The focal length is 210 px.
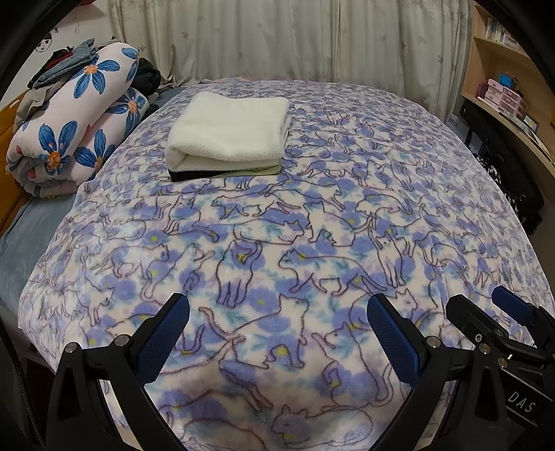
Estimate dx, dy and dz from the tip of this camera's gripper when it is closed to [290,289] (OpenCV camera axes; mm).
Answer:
(20, 38, 150)

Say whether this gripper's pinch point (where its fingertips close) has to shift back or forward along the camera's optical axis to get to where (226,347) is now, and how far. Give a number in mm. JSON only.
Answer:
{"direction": "forward", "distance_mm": 92}

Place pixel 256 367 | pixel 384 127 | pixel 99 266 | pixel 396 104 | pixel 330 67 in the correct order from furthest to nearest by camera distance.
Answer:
1. pixel 330 67
2. pixel 396 104
3. pixel 384 127
4. pixel 99 266
5. pixel 256 367

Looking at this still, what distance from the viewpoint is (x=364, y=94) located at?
871mm

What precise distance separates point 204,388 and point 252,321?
0.342 ft

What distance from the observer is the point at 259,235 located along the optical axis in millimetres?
344

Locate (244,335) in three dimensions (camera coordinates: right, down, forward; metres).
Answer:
(-0.038, 0.121, 0.236)

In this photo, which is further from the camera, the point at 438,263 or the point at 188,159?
the point at 188,159

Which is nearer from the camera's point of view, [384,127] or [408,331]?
[408,331]

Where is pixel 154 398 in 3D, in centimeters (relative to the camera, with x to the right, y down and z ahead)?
(-14.2, 19.0, 16.3)

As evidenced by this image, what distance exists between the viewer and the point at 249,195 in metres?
0.410

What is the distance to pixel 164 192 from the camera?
1.362 ft

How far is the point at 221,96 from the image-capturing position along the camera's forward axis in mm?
542

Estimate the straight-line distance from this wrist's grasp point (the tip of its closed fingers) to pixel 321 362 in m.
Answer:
0.147

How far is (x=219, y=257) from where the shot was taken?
317 millimetres

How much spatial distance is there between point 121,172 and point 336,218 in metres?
0.580

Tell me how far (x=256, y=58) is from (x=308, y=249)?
1.343 metres

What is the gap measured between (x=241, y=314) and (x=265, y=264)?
0.082 metres

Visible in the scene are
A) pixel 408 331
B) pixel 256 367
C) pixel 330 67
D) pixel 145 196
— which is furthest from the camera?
pixel 330 67

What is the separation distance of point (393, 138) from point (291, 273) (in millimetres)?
600

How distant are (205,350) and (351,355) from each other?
0.567ft

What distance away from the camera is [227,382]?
19.1 centimetres

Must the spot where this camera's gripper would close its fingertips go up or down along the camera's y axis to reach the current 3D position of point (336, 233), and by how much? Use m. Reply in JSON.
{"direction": "up", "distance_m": 0.038}

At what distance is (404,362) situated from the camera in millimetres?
64

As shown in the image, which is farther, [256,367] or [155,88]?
[155,88]

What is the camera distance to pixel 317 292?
277 millimetres

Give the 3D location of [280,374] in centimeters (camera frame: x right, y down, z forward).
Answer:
(0.5, 15.4, 20.0)
